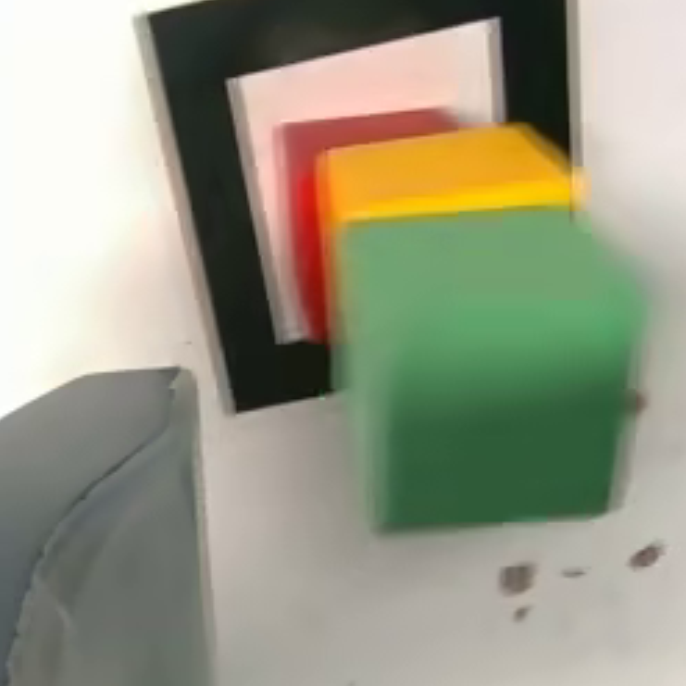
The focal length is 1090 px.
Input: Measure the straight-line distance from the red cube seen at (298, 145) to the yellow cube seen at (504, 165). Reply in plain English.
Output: A straight line from the red cube seen at (298, 145) to the yellow cube seen at (504, 165) would be 6.6 cm long.
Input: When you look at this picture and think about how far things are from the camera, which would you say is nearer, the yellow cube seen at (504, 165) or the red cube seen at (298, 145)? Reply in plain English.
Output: In this photo, of the yellow cube seen at (504, 165) and the red cube seen at (298, 145), the one closer to the camera is the yellow cube.
